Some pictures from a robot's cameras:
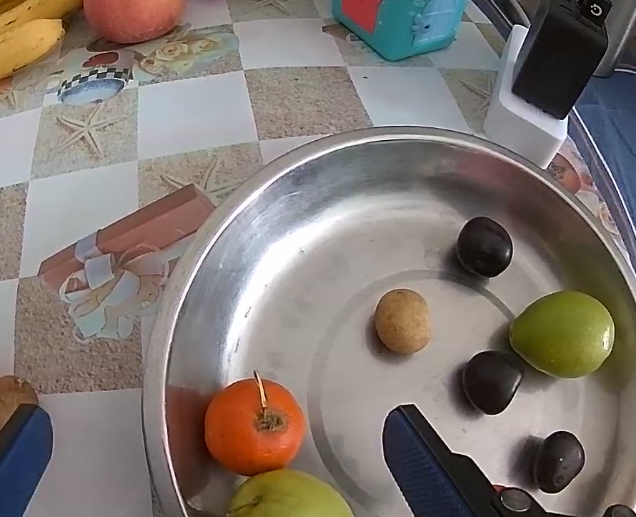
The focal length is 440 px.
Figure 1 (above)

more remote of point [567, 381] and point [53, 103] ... Point [53, 103].
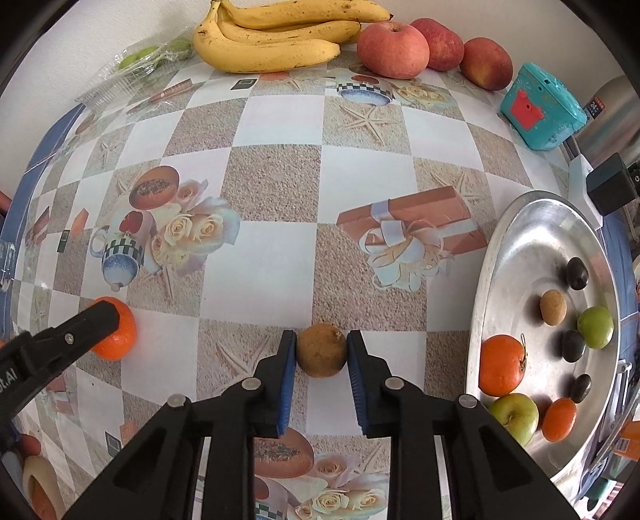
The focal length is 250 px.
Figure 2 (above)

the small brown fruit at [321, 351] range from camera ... 0.102 meters.
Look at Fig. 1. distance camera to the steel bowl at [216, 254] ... 0.167 meters.
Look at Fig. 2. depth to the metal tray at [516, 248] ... 0.134 meters.
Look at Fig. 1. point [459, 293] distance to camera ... 0.202 meters.
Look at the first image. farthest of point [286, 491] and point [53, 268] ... Point [53, 268].
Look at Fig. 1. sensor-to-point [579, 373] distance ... 0.168 meters.
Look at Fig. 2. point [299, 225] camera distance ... 0.142 meters.
